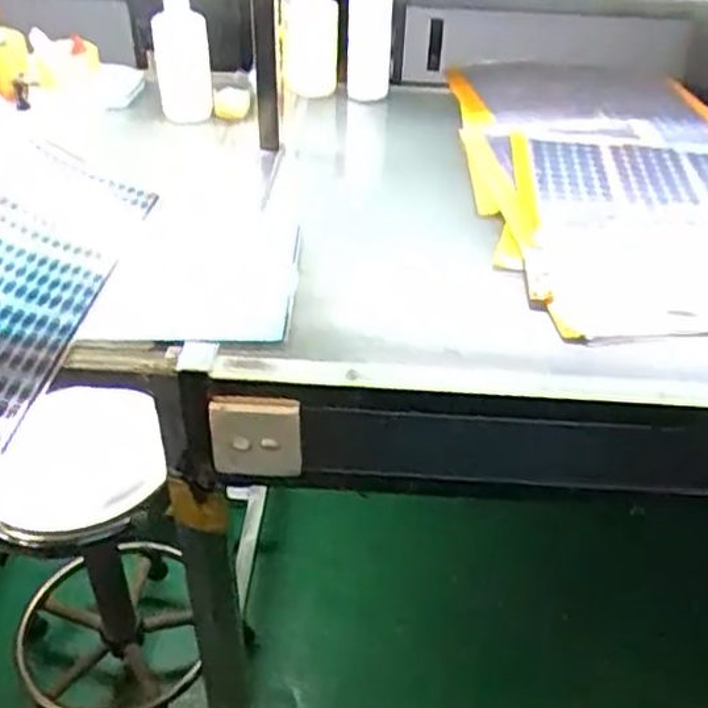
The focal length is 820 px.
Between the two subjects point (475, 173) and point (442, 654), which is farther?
point (442, 654)

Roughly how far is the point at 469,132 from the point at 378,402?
26.76 inches

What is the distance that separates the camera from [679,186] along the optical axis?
3.881 feet

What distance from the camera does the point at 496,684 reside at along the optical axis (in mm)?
1654

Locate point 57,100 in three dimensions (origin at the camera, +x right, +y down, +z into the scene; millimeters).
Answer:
(-518, -443, 1437)

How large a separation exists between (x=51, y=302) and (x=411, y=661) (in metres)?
1.148

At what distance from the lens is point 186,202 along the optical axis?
143.2cm

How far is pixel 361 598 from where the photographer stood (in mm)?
1687

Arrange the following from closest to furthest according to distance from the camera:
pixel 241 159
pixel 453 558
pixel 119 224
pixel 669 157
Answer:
pixel 669 157
pixel 241 159
pixel 119 224
pixel 453 558

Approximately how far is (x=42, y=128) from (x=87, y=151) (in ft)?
0.267

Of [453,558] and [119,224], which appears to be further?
[453,558]

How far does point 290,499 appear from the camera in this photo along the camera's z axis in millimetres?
1662

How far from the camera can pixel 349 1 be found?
57.10 inches

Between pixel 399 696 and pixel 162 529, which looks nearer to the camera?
pixel 162 529

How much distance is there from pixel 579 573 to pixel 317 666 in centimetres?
56.9

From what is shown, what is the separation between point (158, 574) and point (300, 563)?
284mm

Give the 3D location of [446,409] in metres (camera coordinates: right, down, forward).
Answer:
(0.092, 0.055, 0.812)

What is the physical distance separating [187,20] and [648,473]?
0.965m

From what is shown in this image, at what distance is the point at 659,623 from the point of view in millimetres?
1546

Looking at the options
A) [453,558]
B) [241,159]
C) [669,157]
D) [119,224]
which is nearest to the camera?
[669,157]

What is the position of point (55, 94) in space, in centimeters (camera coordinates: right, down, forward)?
(-52.1, -45.5, 143.9)

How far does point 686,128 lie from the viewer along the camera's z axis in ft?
4.391

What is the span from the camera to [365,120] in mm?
1551
